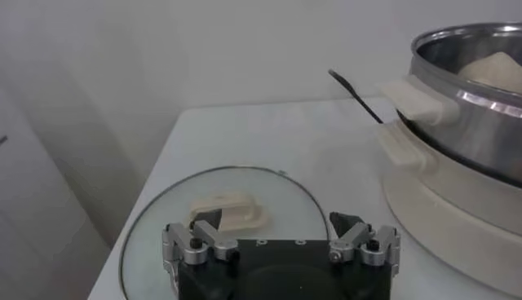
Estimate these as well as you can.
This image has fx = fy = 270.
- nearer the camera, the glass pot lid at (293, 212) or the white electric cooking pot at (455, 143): The white electric cooking pot.
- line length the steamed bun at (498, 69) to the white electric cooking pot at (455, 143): 155 millimetres.
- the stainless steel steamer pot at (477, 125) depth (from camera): 237 millimetres.
